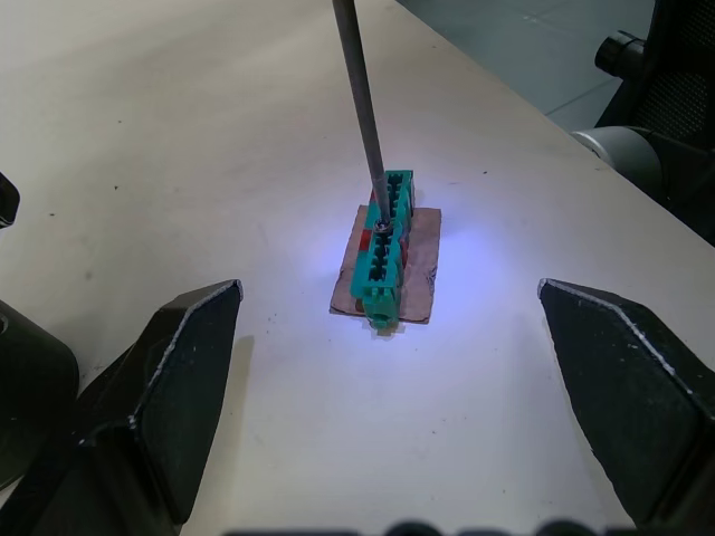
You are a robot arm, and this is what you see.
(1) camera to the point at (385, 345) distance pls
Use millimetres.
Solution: 115
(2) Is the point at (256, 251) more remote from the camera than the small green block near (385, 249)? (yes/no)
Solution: Yes.
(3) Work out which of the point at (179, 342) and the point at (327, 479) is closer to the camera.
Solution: point at (179, 342)
